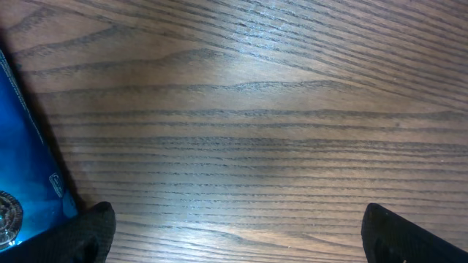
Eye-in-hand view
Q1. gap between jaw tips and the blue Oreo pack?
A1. 10.7 centimetres

